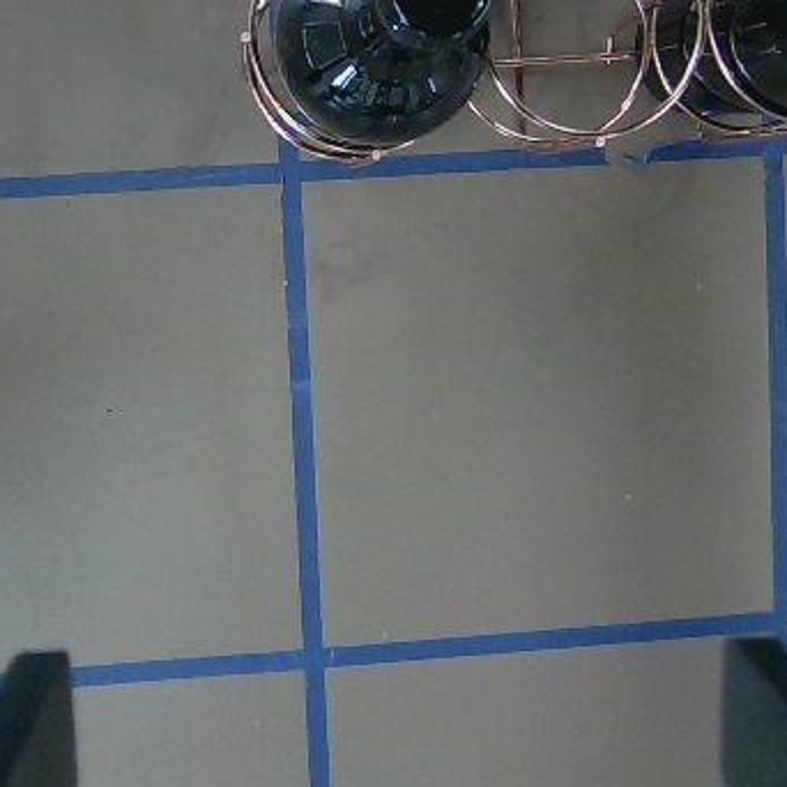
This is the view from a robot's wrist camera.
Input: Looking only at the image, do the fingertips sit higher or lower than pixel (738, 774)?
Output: Higher.
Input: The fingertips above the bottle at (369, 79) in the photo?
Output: No.
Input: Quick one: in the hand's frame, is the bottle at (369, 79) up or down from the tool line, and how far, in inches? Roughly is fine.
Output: Up: 4 in.
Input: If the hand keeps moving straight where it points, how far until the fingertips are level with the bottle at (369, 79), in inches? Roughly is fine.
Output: Roughly 7 in.
